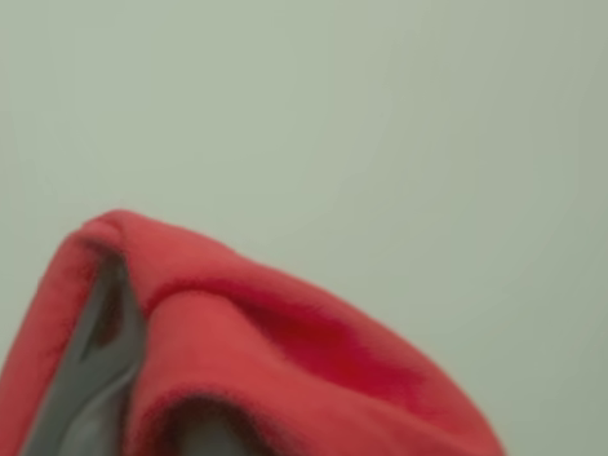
In three-dimensional space, how far apart are the spot at (363,222) and the spot at (399,54)?
20.8 cm

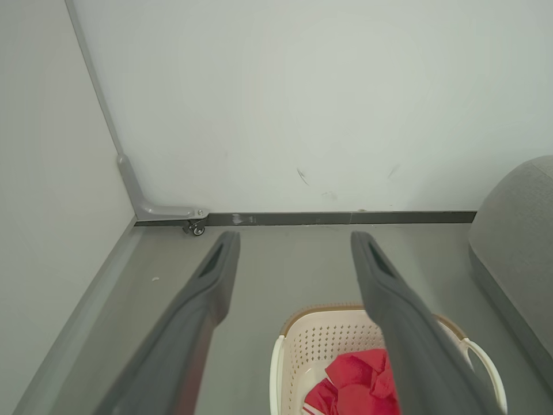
In three-dimensional space, how far apart are the spot at (219,155) and the spot at (458,31)?
66.4 cm

